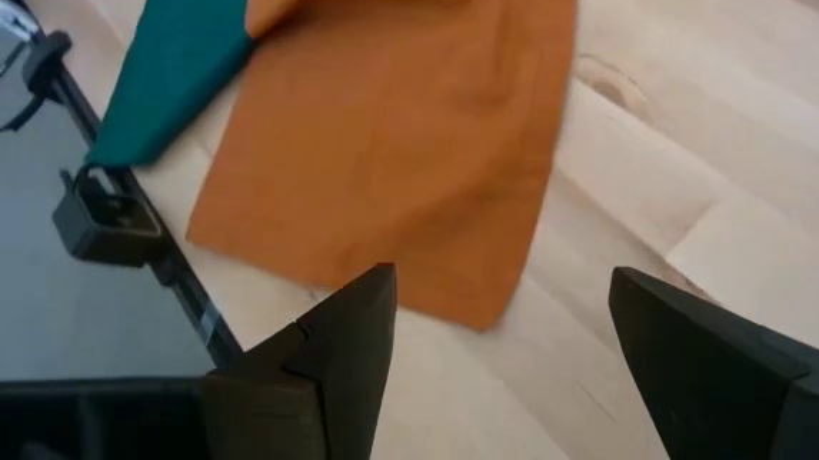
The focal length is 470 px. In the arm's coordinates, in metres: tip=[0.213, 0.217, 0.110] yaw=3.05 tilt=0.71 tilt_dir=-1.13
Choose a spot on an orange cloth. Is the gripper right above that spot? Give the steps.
Orange cloth: at (400, 116)
Spot straight below the gripper: (579, 301)
Gap right in the image ≈ -0.095 m
Gap up in the image ≈ 0.107 m
Image right, in the arm's axes = (cos(yaw), sin(yaw)) = (cos(3.05), sin(3.05)) = (-0.996, 0.091)
Image up, in the arm's axes = (-sin(yaw), cos(yaw)) = (-0.091, -0.996)
Move = gap right * image right + gap up * image up = -0.095 * (-0.996, 0.091) + 0.107 * (-0.091, -0.996) = (0.085, -0.115) m
Target = tip + move = (0.213, 0.217) + (0.085, -0.115) = (0.298, 0.102) m
Length of the move = sqrt(0.085^2 + (-0.115)^2) = 0.143 m
Lined up (within 0.02 m)? 0.143 >= 0.02, so no
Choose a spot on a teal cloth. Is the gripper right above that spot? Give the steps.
Teal cloth: at (187, 45)
Spot straight below the gripper: (579, 301)
Gap right in the image ≈ -0.280 m
Gap up in the image ≈ 0.195 m
Image right, in the arm's axes = (cos(yaw), sin(yaw)) = (cos(3.05), sin(3.05)) = (-0.996, 0.091)
Image up, in the arm's axes = (-sin(yaw), cos(yaw)) = (-0.091, -0.996)
Move = gap right * image right + gap up * image up = -0.280 * (-0.996, 0.091) + 0.195 * (-0.091, -0.996) = (0.261, -0.220) m
Target = tip + move = (0.213, 0.217) + (0.261, -0.220) = (0.474, -0.003) m
Length of the move = sqrt(0.261^2 + (-0.220)^2) = 0.341 m
Lined up (within 0.02 m)? 0.341 >= 0.02, so no
